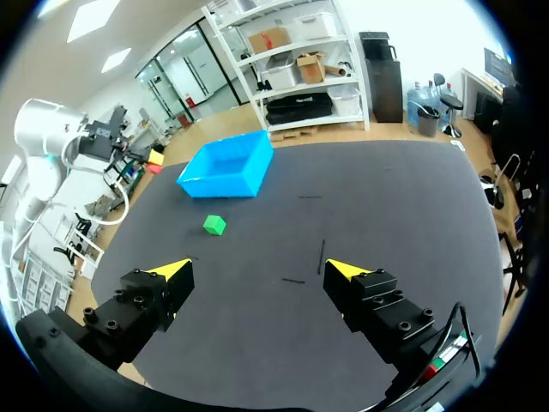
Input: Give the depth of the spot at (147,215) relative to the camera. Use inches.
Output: 22 in
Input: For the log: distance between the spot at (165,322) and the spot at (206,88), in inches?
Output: 167 in
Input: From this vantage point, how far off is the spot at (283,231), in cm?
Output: 32 cm
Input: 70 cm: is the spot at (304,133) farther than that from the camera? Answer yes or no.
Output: yes
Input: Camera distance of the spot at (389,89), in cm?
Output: 118 cm
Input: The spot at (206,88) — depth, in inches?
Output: 129 in
